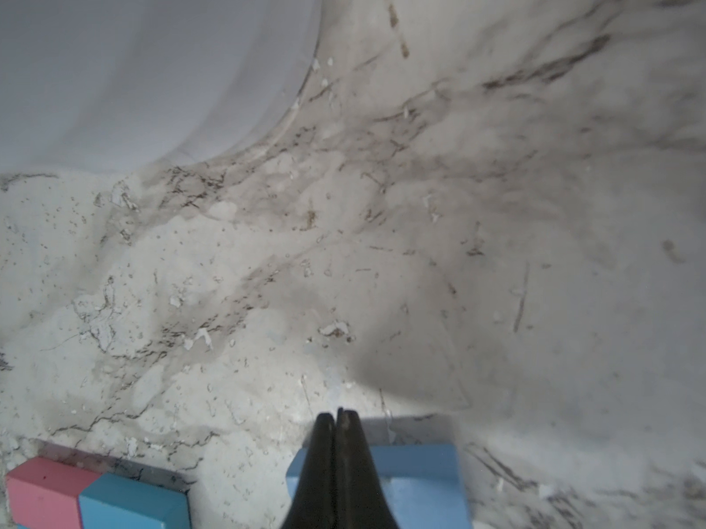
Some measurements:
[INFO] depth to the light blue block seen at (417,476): 9.6 cm.
